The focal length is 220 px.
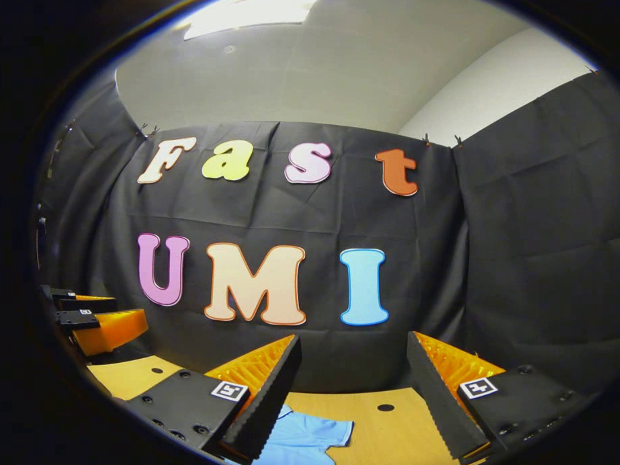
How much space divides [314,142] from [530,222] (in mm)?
1023

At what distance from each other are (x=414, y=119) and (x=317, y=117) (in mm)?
1049

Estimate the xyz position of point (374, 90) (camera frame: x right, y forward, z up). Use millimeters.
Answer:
(514, 1571, 1564)

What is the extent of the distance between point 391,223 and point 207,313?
2.623 ft

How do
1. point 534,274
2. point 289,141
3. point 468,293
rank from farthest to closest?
point 289,141 > point 468,293 > point 534,274

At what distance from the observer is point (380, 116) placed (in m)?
1.938

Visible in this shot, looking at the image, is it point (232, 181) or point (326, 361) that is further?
point (232, 181)

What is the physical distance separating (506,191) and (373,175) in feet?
1.977

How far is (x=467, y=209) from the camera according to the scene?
820 mm

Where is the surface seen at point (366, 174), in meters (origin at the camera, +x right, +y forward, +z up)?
(0.242, 0.901, 0.296)

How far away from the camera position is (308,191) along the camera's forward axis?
0.856 meters

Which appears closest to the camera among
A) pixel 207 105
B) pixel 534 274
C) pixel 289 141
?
pixel 534 274

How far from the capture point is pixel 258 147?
93.0 cm

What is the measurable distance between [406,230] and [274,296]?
1.896 ft

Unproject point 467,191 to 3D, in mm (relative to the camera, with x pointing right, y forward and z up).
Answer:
(763, 833, 242)

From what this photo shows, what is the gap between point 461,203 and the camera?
851 mm

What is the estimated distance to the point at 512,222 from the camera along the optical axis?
1.793 ft

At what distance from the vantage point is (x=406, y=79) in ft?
4.430

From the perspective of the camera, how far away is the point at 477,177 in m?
0.775

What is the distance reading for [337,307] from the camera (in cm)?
67.8

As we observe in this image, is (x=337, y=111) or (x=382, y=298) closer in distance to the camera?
(x=382, y=298)

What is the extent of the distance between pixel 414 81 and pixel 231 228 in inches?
81.17
